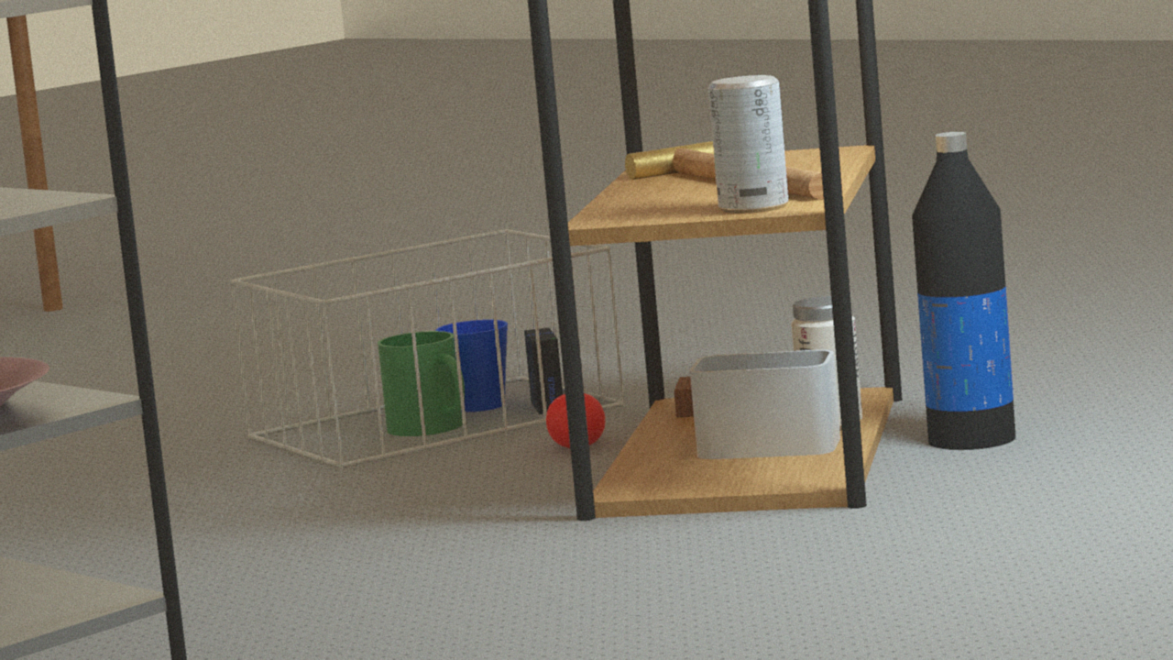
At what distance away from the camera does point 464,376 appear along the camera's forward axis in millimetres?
3406

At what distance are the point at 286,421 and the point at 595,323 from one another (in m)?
0.38

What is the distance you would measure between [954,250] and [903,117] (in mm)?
2675

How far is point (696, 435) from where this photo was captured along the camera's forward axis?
3.02 meters

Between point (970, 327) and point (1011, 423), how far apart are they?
0.11 meters

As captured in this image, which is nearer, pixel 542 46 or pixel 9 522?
pixel 542 46

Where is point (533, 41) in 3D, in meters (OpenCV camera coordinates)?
(-0.049, -0.266, 2.802)

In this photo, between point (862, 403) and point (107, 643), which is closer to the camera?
point (107, 643)

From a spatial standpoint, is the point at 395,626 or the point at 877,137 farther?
the point at 877,137

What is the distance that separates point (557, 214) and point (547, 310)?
3.869 ft

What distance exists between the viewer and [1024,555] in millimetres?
2626

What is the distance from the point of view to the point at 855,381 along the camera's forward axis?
281.6cm

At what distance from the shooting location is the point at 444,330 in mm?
3448

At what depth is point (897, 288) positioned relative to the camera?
3928mm

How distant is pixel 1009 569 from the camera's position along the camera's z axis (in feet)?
8.48

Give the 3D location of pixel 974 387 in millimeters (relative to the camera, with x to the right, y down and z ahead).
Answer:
(384, 57, 3009)

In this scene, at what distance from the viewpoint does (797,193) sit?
114.27 inches

